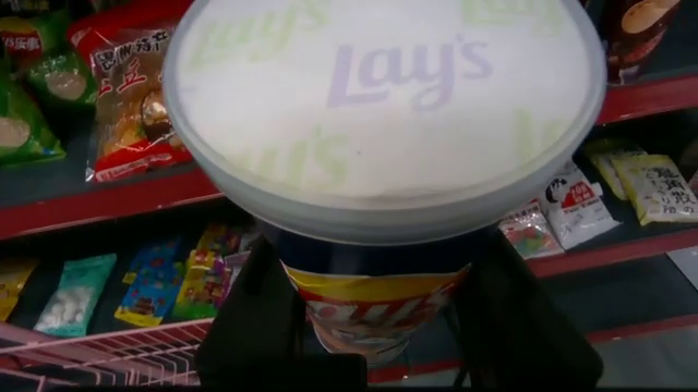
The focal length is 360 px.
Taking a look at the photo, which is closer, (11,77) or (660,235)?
(11,77)

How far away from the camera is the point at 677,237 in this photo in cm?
75.4

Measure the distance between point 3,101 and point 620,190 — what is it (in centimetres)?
116.2

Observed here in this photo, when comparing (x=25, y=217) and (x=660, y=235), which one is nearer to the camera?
(x=25, y=217)

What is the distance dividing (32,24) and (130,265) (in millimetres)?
553

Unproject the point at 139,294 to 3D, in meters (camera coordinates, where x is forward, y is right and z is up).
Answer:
(0.791, -0.473, -0.199)

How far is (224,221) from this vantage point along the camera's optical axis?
0.944 meters

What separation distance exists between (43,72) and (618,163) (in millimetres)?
1166

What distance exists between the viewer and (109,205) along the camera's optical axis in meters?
0.472

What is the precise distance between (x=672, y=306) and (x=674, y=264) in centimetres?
14.9

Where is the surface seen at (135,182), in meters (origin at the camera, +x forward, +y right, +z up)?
(0.459, -0.279, 0.030)

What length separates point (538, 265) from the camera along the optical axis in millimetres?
743

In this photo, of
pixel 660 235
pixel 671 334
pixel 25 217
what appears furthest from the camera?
pixel 671 334

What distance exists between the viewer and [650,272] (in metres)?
1.092

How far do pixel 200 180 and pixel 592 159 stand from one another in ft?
2.984

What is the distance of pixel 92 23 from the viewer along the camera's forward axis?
502 mm

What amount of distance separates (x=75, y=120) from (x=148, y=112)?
0.796 ft

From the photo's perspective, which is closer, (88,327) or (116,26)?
(116,26)

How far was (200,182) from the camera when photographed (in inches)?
17.98

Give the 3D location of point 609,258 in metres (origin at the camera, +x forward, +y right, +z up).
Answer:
(0.756, 0.549, -0.112)

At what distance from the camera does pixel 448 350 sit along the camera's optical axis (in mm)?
1048

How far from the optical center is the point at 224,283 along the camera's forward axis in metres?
0.795

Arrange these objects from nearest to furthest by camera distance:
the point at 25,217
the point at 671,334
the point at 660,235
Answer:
1. the point at 25,217
2. the point at 660,235
3. the point at 671,334
